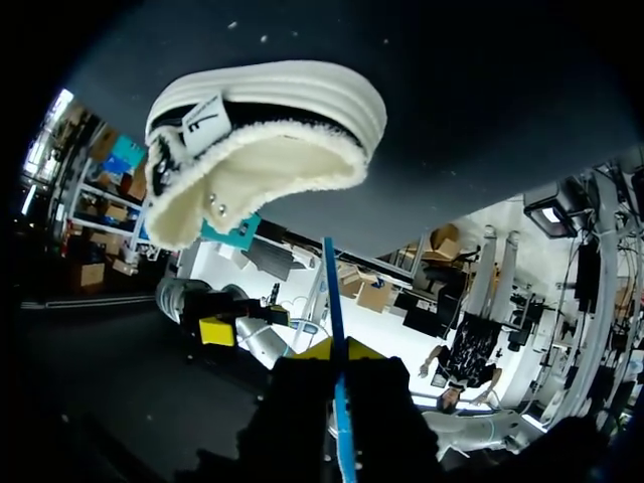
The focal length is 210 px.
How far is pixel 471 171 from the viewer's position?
0.122m

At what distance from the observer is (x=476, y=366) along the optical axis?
1.290 meters

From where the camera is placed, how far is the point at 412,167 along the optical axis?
0.506 feet

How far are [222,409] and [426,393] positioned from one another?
345.8cm

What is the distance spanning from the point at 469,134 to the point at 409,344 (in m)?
3.546

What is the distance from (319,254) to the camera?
1567mm

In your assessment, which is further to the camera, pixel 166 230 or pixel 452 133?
pixel 166 230

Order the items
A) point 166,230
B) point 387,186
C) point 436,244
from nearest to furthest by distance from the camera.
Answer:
point 166,230 < point 387,186 < point 436,244

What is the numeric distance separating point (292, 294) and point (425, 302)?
2.077 metres

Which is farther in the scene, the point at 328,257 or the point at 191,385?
the point at 191,385

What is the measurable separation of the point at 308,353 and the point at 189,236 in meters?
0.151

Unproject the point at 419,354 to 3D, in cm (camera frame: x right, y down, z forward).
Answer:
(138.3, 163.1, 307.7)

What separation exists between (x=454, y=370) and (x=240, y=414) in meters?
2.931

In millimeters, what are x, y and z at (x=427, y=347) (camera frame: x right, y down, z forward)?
(1510, 1506, 3060)

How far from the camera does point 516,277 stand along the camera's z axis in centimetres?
206.4

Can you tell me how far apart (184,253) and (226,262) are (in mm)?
867

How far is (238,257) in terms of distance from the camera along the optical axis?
328.0 centimetres

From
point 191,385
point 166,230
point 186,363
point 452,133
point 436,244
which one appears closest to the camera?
point 452,133

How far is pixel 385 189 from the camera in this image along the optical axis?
21.1 centimetres

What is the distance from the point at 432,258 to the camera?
204.1cm

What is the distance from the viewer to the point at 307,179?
137mm

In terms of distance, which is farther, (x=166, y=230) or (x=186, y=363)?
(x=186, y=363)

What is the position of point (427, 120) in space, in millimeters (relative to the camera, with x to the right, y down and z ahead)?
(54, -81, 98)
